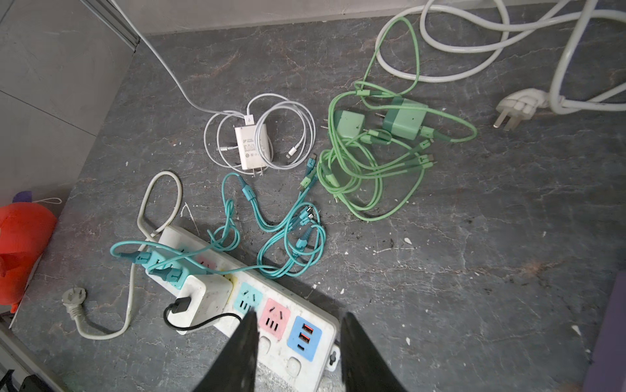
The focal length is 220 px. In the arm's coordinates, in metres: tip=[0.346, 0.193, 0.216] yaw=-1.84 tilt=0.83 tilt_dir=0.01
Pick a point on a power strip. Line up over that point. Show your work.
Power strip: pixel (298, 350)
Where the gripper would land: (345, 289)
Offset right in the image ≈ -0.054 m
Offset up in the image ≈ -0.060 m
Image right, in the arm's axes = (cos(yaw), sin(yaw)) = (cos(-1.84), sin(-1.84)) = (-0.266, -0.964)
Image up, in the arm's axes = (-sin(yaw), cos(yaw)) = (0.964, -0.266)
Move = offset right × image right + offset up × image up = -0.054 × (-0.266, -0.964) + (-0.060) × (0.964, -0.266) = (-0.043, 0.068) m
Goal = tip + move = (0.346, 0.193) + (-0.043, 0.068) = (0.303, 0.261) m
Length of the move = √((-0.043)² + 0.068²) = 0.080 m
Lined up before moving (within 0.02 m)? 0.080 ≥ 0.02, so no
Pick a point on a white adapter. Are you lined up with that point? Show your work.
White adapter: pixel (251, 158)
Where the gripper would land: (345, 289)
Offset right in the image ≈ -0.130 m
Offset up in the image ≈ 0.180 m
Image right, in the arm's axes = (cos(yaw), sin(yaw)) = (cos(-1.84), sin(-1.84)) = (-0.266, -0.964)
Image up, in the arm's axes = (-sin(yaw), cos(yaw)) = (0.964, -0.266)
Move = offset right × image right + offset up × image up = -0.130 × (-0.266, -0.964) + 0.180 × (0.964, -0.266) = (0.208, 0.077) m
Goal = tip + move = (0.346, 0.193) + (0.208, 0.077) = (0.554, 0.270) m
Length of the move = √(0.208² + 0.077²) = 0.222 m
Lined up (within 0.02 m)? 0.222 ≥ 0.02, so no
